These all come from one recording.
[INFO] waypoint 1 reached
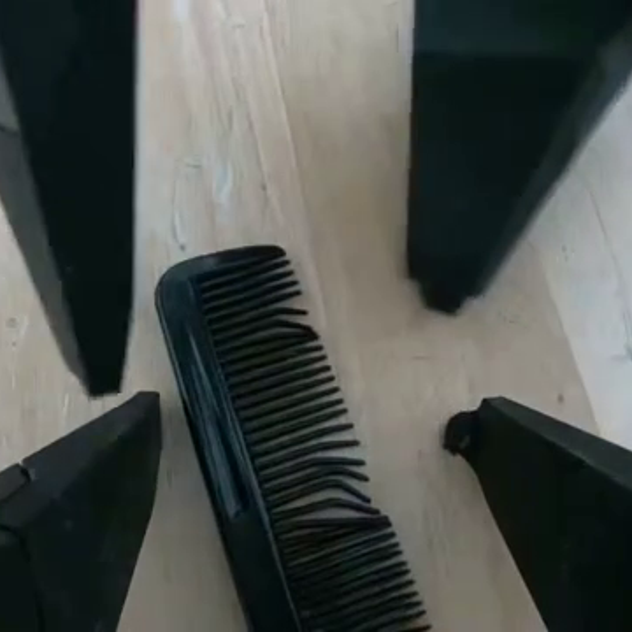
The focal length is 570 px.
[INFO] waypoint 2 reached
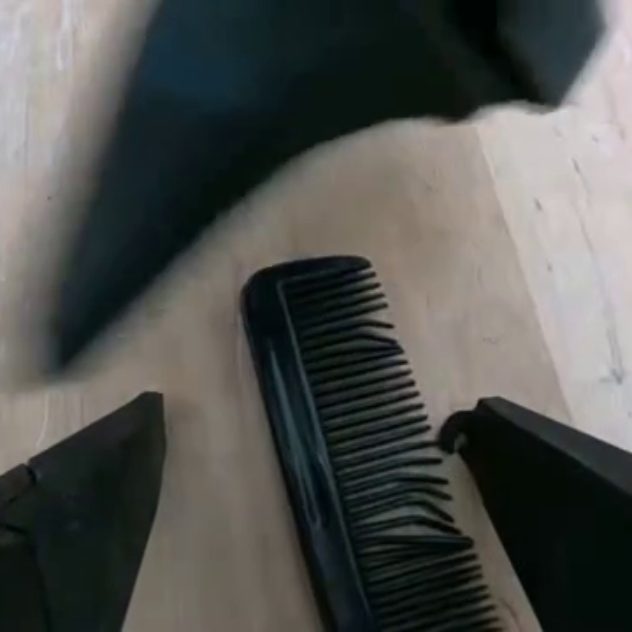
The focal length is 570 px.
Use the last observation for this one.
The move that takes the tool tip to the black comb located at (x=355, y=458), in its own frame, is 0.7 centimeters to the right, 0.6 centimeters down and 0.6 centimeters back.
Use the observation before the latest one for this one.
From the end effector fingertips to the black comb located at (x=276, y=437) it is 0.9 centimeters.
